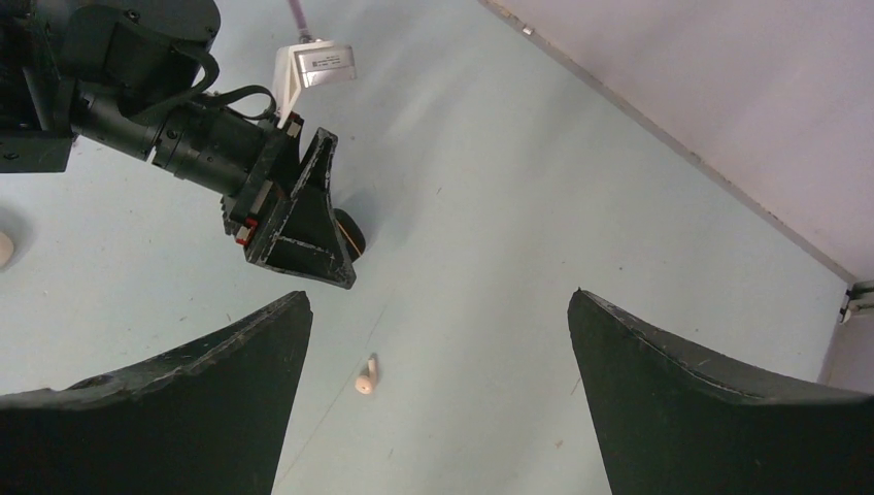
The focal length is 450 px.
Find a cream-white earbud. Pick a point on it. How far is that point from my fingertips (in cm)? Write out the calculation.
Where the fingertips would meet: pixel (439, 300), depth ~ 14.9 cm
Cream-white earbud: pixel (365, 382), depth ~ 39.3 cm
Ahead = object depth - fingertip depth = 39.3 - 14.9 = 24.4 cm
Right of the fingertips ~ -6.6 cm
Down from the fingertips ~ 10.0 cm
Straight-line distance = sqrt(ahead**2 + right**2 + down**2) = sqrt(24.4**2 + (-6.6)**2 + 10.0**2) = 27.2 cm
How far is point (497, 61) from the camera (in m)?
0.527
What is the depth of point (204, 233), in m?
0.407
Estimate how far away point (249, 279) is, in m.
0.404
